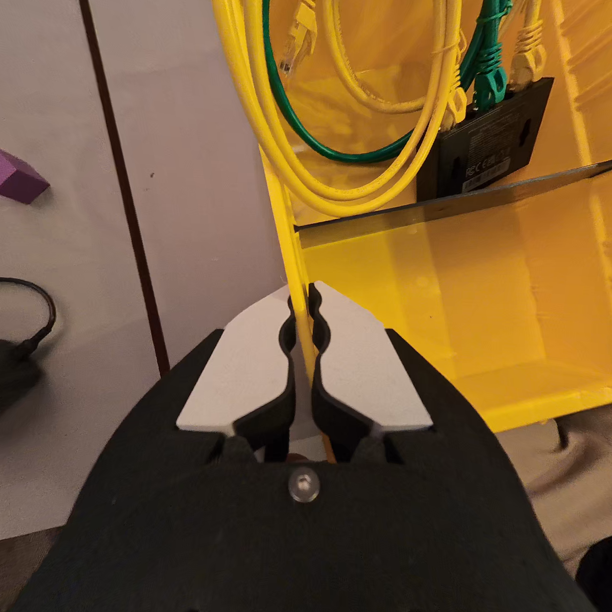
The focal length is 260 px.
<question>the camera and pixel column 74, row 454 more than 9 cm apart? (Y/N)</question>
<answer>Y</answer>
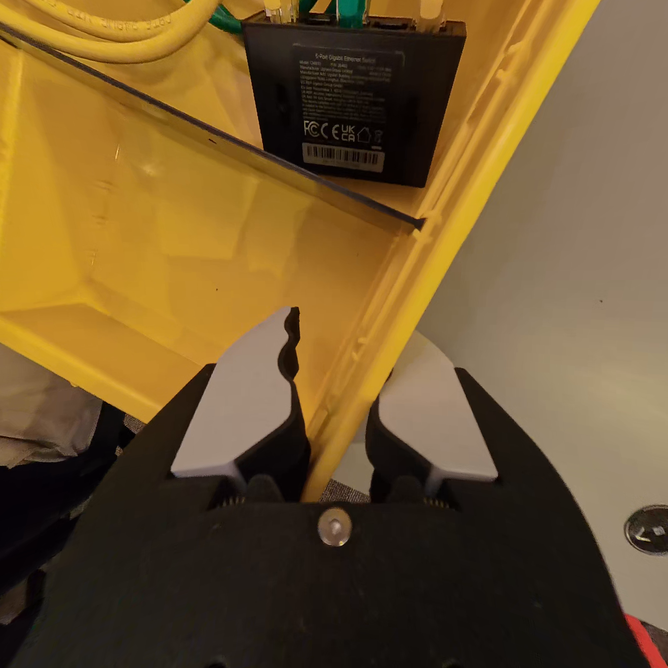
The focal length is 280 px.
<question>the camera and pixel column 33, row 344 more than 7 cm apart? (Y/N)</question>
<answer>Y</answer>
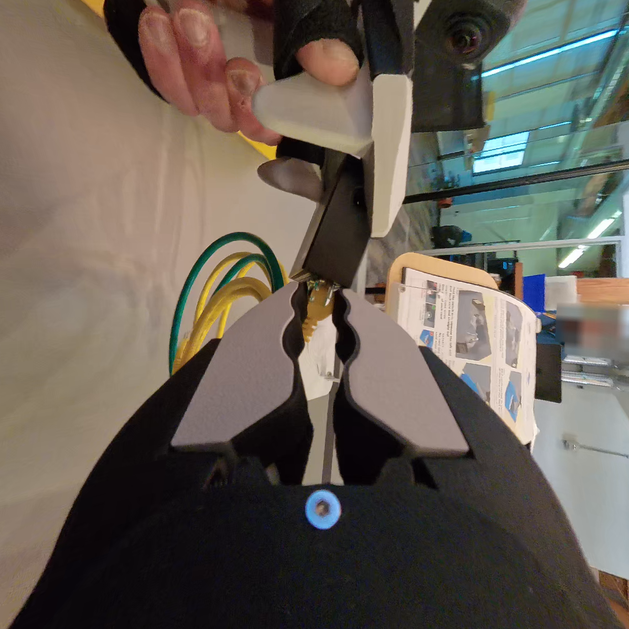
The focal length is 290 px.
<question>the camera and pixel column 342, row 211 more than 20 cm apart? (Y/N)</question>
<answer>N</answer>
